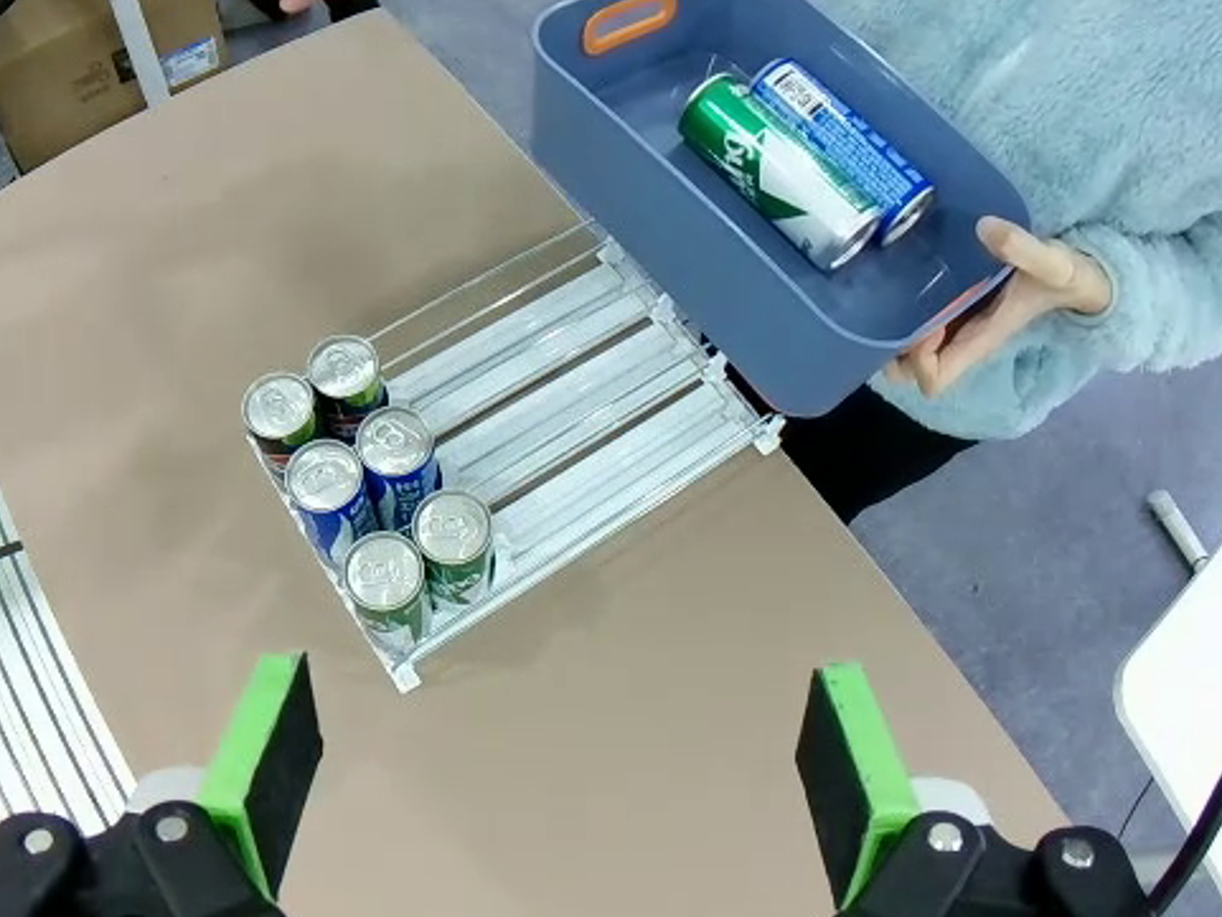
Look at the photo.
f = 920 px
Does the green can at x=453, y=529 stretch wider than 6.9 centimetres?
Answer: no
